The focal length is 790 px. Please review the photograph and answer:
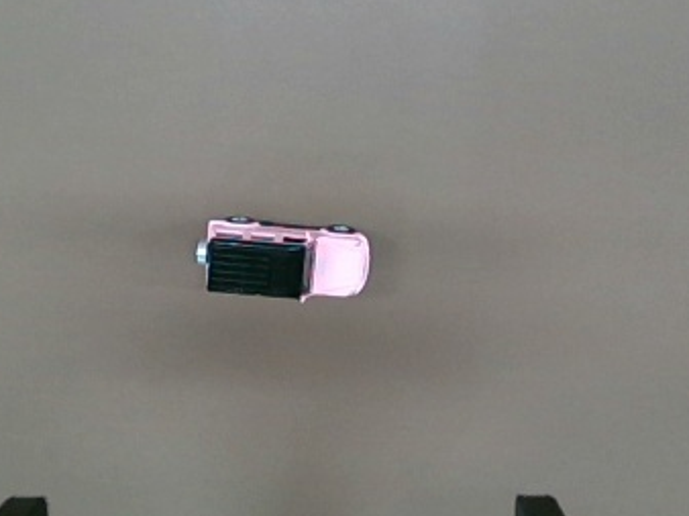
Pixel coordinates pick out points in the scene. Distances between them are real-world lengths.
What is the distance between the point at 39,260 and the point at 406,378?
1.033ft

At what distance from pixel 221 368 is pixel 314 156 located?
195mm

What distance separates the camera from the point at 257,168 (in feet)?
2.017

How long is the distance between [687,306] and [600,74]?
20.8 centimetres

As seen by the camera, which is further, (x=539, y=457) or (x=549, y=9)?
(x=539, y=457)

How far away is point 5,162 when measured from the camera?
609 millimetres

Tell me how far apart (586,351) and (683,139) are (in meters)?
0.189

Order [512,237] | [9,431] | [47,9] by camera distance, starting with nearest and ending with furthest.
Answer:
[47,9] < [512,237] < [9,431]

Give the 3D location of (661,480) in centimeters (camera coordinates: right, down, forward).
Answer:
(27.6, 19.3, 70.1)

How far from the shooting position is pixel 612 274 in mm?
645

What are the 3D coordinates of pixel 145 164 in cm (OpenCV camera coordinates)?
(-15.5, -7.4, 61.2)

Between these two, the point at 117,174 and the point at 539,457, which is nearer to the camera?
the point at 117,174

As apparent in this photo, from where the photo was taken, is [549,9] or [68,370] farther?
[68,370]

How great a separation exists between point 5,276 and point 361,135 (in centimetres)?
30.9

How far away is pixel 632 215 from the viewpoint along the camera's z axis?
63.0 cm

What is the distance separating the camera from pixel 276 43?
58.7 centimetres

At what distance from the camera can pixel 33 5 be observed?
0.574 m

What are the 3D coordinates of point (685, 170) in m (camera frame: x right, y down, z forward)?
(0.269, -0.070, 0.620)

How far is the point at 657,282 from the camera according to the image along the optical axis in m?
0.648

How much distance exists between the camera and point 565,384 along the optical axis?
0.673 m

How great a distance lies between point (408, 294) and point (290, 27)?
0.759 ft

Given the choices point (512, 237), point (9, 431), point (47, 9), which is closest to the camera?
point (47, 9)

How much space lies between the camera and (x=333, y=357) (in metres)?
0.662
